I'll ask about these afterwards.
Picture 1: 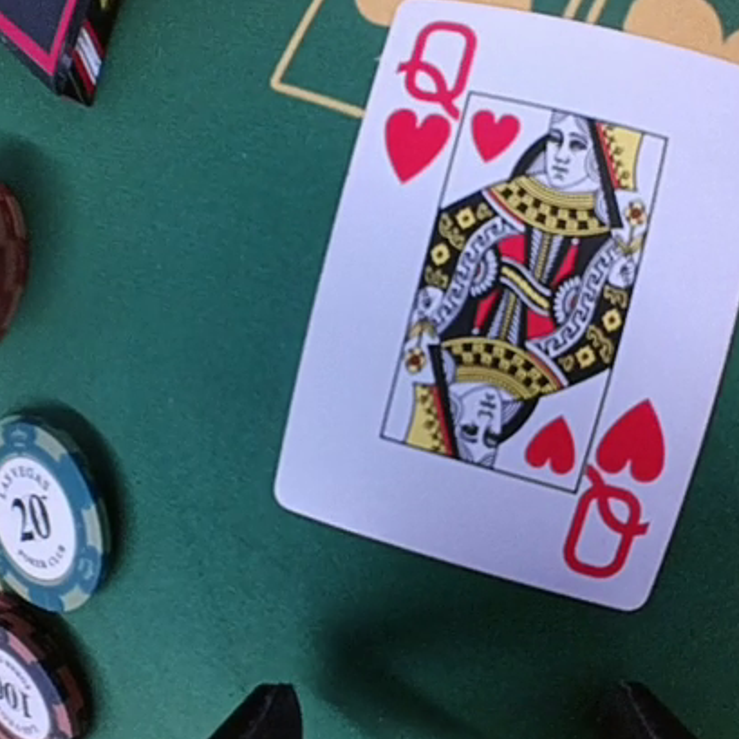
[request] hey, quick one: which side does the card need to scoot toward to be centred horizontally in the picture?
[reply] left
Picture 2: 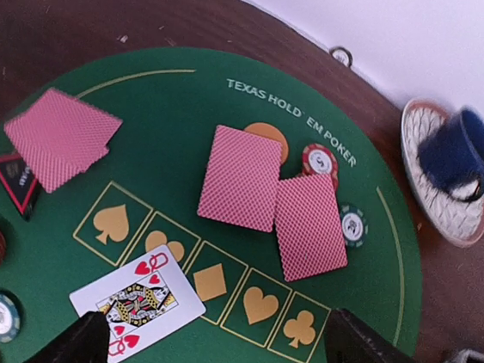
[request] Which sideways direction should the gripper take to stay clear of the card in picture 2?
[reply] right
